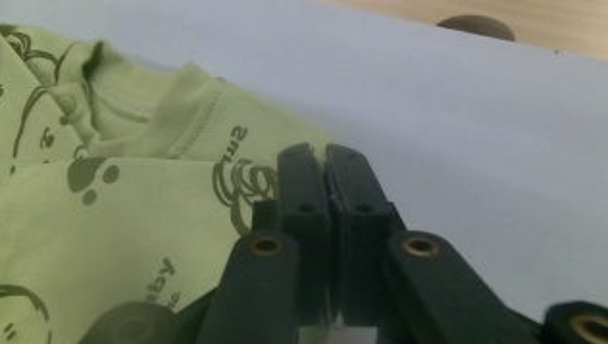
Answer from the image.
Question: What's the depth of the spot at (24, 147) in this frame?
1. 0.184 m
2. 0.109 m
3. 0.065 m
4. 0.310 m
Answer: 1.

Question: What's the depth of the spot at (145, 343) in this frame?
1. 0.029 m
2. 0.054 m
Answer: 2.

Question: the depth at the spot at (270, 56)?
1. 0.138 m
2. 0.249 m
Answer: 2.

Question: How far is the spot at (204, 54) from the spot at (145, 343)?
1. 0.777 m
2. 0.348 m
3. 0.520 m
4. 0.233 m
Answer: 4.

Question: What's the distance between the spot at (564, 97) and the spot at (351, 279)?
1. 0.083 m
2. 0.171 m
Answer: 2.

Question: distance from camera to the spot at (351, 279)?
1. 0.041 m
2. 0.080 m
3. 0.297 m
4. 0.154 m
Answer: 2.

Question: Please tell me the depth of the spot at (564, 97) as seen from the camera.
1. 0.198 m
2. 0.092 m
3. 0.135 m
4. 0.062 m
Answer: 1.

